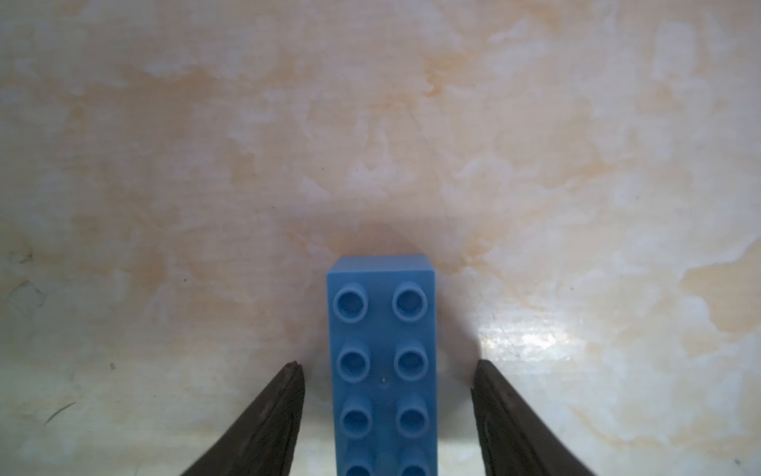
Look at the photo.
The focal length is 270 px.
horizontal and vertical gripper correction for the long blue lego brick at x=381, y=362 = Left 0.1cm, then up 2.1cm.
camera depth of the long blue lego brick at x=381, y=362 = 7.7cm.
